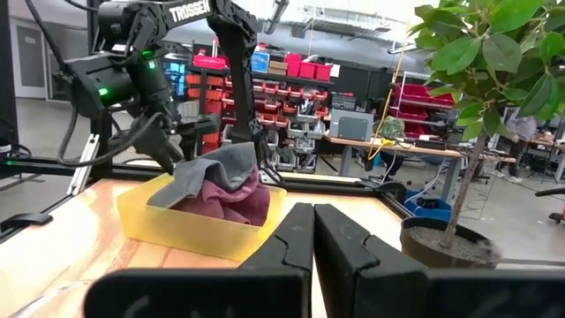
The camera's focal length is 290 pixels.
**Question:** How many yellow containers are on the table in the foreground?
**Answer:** There is one yellow container on the table.

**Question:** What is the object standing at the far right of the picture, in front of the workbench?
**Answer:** A potted plant

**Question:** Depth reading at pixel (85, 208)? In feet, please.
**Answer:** 1.8

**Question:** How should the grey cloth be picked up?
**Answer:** Pinch a raised fold of the fabric gently between the fingers and lift it straight up.

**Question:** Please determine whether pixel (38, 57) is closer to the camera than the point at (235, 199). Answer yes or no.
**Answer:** No.

